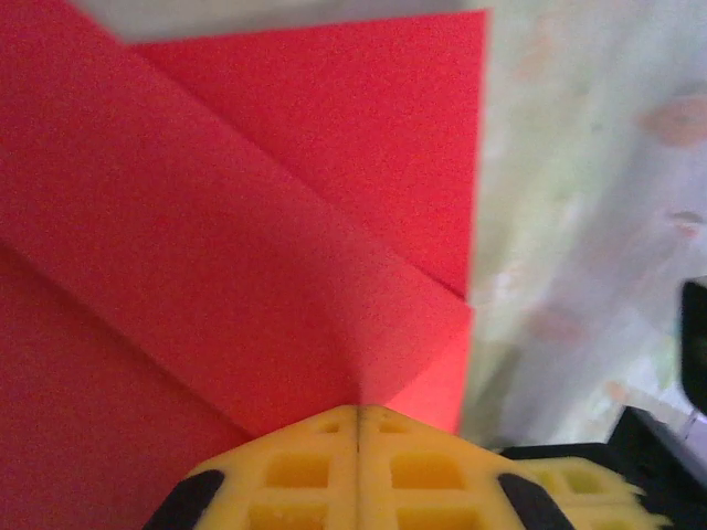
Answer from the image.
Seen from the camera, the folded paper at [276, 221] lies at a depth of 63 mm.
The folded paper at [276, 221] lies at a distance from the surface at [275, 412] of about 34 mm.
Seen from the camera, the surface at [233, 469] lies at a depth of 64 mm.
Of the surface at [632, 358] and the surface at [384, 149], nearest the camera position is the surface at [384, 149].
